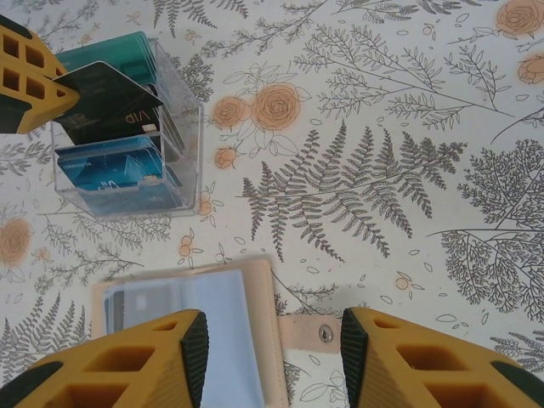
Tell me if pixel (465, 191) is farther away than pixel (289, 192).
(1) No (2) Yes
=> 1
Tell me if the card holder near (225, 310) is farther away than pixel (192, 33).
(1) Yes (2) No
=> 2
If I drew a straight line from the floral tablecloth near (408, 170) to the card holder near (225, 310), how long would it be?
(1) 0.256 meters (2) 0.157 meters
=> 2
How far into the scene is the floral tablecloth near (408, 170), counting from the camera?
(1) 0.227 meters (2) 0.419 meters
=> 1
